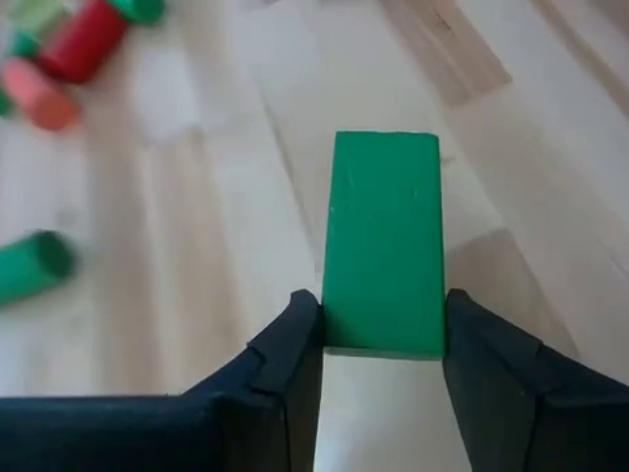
Estimate the distance from the camera to the table at x=545, y=157. Tell me briefly. Answer: Looks like 7.8 in.
How far is point x=330, y=117 to point x=47, y=192? Tell me briefly. Answer: It's about 7.7 in.
What's the camera depth reading for point x=354, y=353? Tell me briefly. Answer: About 3.9 in.
From the camera, how far is point x=47, y=192? Tell me briefly. Answer: Its depth is about 11.5 in.
Which is the more distant of point x=7, y=310 and point x=304, y=299? Tell me briefly. Answer: Point x=7, y=310 sits farther back.
In this picture, how far from the camera is point x=79, y=324? Tell me briefly. Answer: The camera is 9.4 in from point x=79, y=324.
For this image, is point x=330, y=117 less than 21 in away from the camera? Answer: yes
